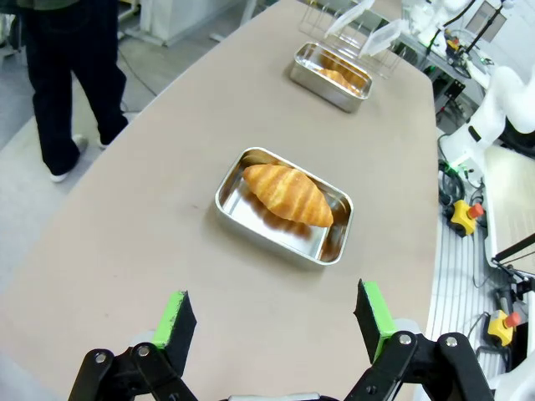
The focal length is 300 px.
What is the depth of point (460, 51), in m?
1.749
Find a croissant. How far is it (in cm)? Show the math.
Pixel: (285, 190)
Opposite edges: (246, 182), (326, 204)
Apparent size = sqrt((326 - 246)^2 + (204 - 182)^2) = 83 px
Real size: about 12.1 cm
Distance from the camera = focal length * real size / apparent size = 300 * 12.1 / 83 = 43.7 cm
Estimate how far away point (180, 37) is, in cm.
204.6
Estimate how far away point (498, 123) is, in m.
0.724
